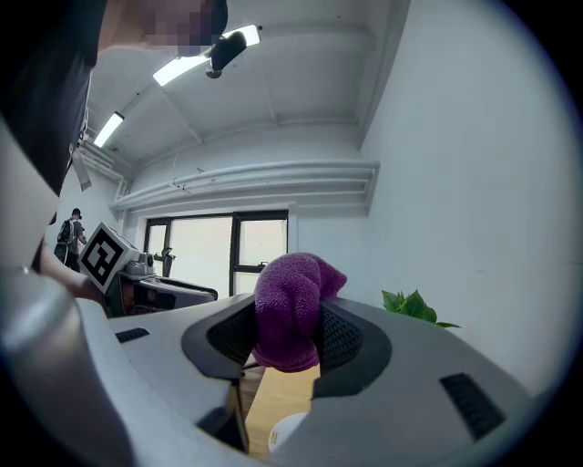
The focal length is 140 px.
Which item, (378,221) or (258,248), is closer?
(378,221)

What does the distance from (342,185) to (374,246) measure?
0.92m

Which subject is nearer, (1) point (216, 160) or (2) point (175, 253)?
(1) point (216, 160)

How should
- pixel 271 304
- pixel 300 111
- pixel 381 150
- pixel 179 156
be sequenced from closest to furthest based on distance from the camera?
pixel 271 304, pixel 381 150, pixel 300 111, pixel 179 156

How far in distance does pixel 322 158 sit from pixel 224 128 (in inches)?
74.18

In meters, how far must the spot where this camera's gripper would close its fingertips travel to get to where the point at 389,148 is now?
1.53

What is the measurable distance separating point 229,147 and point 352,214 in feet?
7.23

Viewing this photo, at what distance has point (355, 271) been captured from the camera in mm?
1562

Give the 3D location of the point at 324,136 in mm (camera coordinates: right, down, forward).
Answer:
(543, -1417, 1840)

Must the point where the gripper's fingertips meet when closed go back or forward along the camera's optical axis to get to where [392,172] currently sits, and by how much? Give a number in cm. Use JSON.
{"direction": "forward", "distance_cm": 93.2}

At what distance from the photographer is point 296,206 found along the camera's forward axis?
6.041 ft

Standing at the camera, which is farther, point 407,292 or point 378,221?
point 378,221

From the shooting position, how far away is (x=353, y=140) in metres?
1.77

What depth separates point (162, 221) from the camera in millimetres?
2426

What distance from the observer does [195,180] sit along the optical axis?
59.52 inches

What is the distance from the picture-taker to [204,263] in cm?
214.6

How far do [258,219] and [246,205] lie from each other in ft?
0.97

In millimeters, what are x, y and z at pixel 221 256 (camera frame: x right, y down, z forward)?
(-1118, 459, 2129)

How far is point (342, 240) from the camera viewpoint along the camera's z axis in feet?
5.50

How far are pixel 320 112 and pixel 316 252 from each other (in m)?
2.24

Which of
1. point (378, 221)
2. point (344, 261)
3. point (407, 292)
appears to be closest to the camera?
point (407, 292)

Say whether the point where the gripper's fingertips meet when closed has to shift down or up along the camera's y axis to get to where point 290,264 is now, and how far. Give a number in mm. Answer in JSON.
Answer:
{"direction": "up", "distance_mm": 30}

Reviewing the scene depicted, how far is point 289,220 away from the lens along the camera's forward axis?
181.1cm

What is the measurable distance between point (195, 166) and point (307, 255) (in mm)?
2782

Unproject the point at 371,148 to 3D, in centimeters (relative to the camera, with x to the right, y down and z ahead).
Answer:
(98.3, -97.0, 137.0)

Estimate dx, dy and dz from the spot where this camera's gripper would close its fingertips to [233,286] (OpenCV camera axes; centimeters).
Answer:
(-86.7, 85.6, 188.2)

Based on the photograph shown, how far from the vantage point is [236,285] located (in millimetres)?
2032
